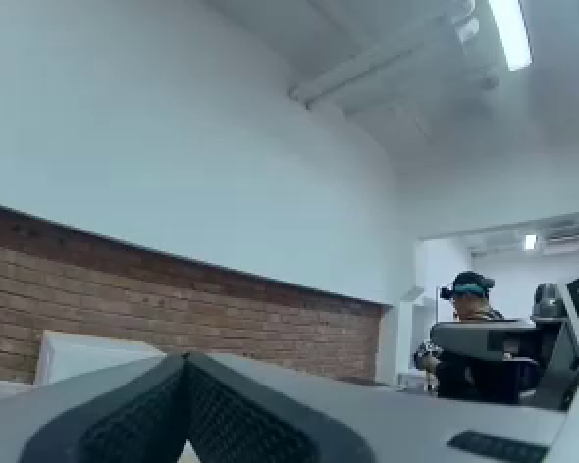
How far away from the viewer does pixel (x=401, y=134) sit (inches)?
139.5
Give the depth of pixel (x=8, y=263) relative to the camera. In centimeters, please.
80.6
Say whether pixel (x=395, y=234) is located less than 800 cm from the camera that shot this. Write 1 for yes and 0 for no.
1
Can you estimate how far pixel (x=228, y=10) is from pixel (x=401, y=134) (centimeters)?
244.2
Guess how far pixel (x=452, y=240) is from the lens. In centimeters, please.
382.8
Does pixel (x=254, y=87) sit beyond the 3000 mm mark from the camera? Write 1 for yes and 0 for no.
0
